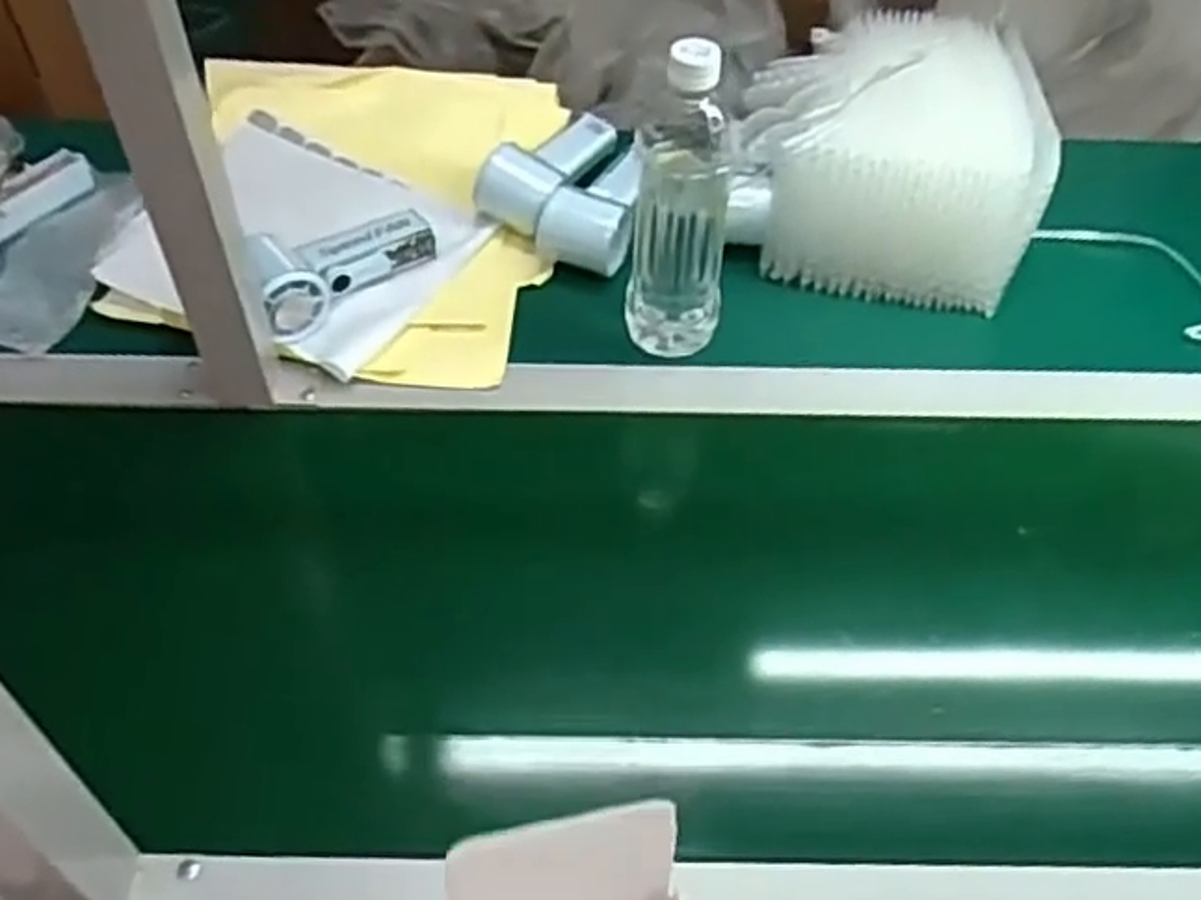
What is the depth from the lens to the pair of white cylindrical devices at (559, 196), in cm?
85.0
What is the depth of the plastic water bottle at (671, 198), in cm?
71.6
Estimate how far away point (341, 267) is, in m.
0.75
